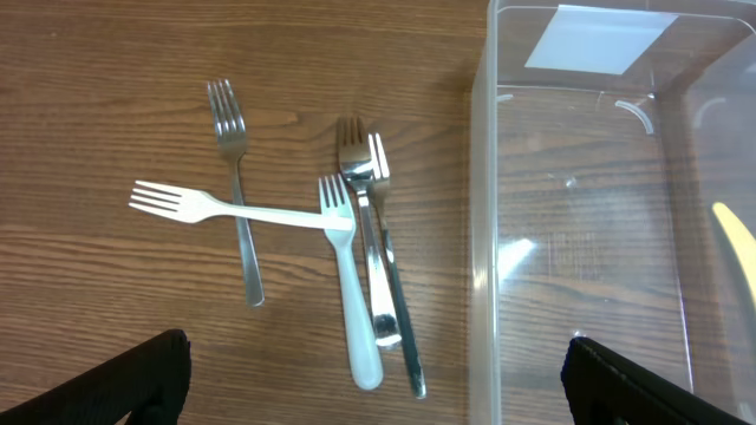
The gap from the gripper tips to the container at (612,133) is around 32.1 cm.
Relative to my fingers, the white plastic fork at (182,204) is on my left.
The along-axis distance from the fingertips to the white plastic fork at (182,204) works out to 20.6 cm.
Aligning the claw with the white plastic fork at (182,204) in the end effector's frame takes 15.7 cm to the left and 5.6 cm down.
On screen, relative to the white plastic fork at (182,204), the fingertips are lower.
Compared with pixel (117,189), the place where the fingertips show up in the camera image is lower.
